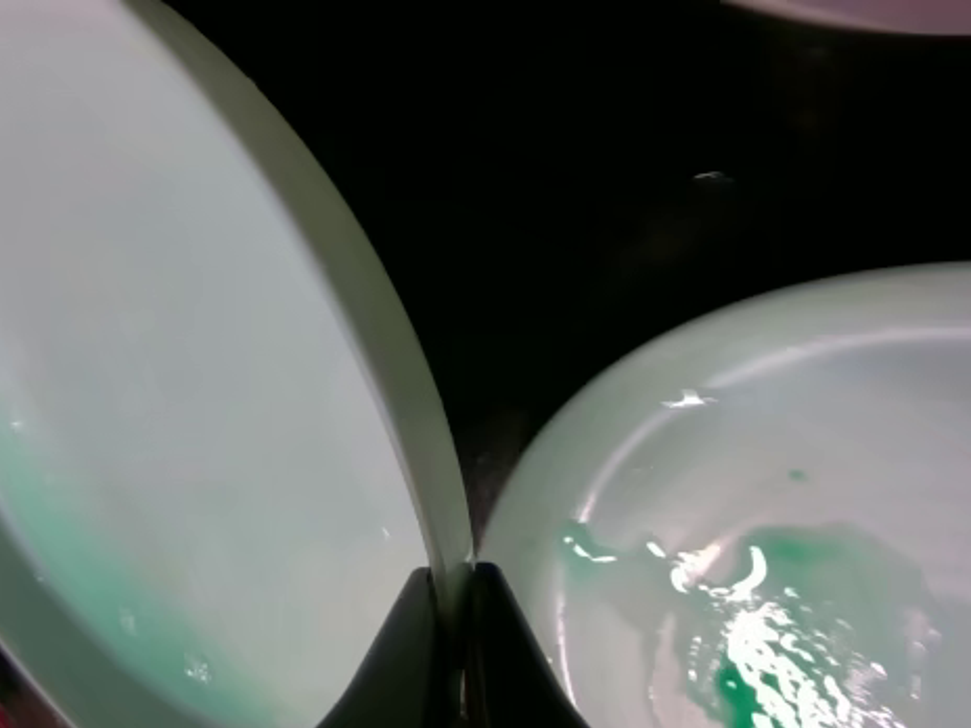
For the fingers to line up with the round white plate located at (97, 377), the hand should shift 3.0 in left.
In the wrist camera image, the vertical offset of the round white plate located at (97, 377) from the gripper's pointing line is 0.4 in up.
